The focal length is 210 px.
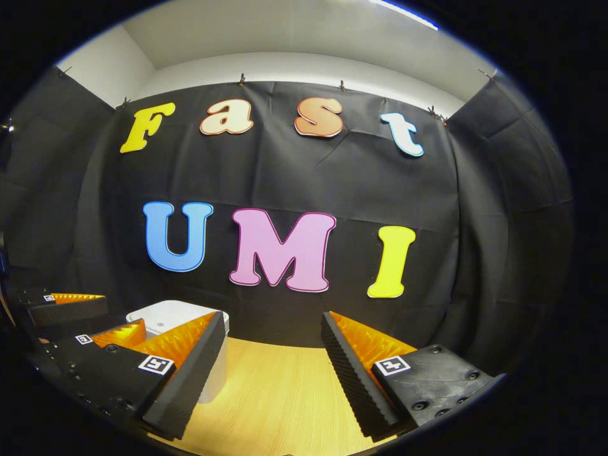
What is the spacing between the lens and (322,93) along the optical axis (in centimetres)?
74.5

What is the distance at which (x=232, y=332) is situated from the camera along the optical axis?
26.95 inches

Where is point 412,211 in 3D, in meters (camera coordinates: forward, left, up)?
(0.707, -0.428, 0.072)

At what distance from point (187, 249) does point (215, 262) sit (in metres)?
0.12

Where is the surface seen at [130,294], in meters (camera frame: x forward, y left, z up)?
(0.597, 0.749, -0.339)

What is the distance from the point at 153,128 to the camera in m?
0.63

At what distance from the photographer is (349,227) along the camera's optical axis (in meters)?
0.68

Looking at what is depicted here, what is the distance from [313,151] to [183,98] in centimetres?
72.8

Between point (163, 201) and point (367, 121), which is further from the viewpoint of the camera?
point (367, 121)

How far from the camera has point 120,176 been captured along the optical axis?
58.5 centimetres

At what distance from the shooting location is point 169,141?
25.61 inches

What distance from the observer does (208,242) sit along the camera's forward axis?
648 millimetres

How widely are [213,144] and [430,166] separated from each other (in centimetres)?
92.9

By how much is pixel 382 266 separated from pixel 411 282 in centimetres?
17.0

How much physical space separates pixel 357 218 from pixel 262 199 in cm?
33.3

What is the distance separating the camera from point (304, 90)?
2.421ft

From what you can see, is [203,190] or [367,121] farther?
[367,121]

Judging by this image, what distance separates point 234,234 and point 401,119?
96.6cm

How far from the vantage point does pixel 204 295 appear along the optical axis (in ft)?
2.13

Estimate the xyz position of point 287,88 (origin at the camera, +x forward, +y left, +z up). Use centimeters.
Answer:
(73.3, 3.4, 74.1)

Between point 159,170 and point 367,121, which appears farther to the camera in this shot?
point 367,121
